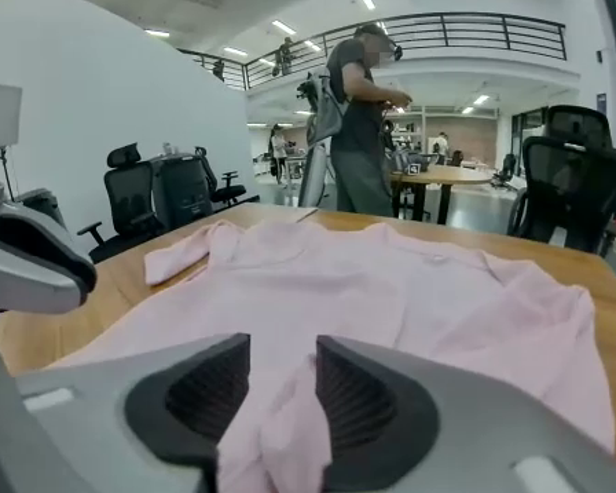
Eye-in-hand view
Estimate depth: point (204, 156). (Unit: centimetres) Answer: ~262.1 centimetres
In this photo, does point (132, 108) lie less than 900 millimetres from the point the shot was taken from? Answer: nope
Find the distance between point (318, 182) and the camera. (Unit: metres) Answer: ~1.103 metres
